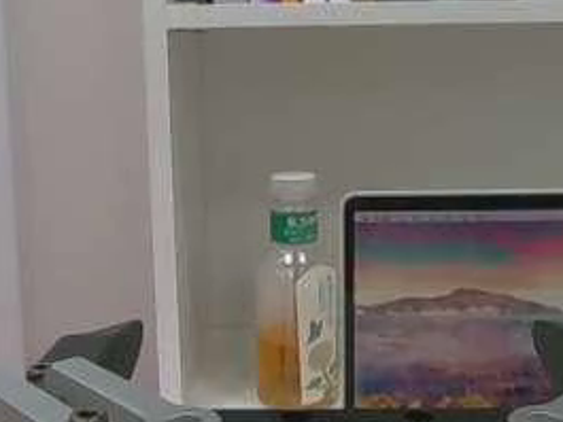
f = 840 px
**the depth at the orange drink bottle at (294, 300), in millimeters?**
~700 millimeters.

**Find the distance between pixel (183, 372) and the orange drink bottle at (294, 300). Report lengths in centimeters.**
~11.2 centimeters.

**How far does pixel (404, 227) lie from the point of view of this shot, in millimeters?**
~559 millimeters.

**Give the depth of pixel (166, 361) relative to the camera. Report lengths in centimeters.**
~69.2 centimeters.

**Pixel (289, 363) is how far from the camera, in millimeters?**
~715 millimeters.

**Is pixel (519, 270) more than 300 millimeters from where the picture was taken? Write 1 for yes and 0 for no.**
1

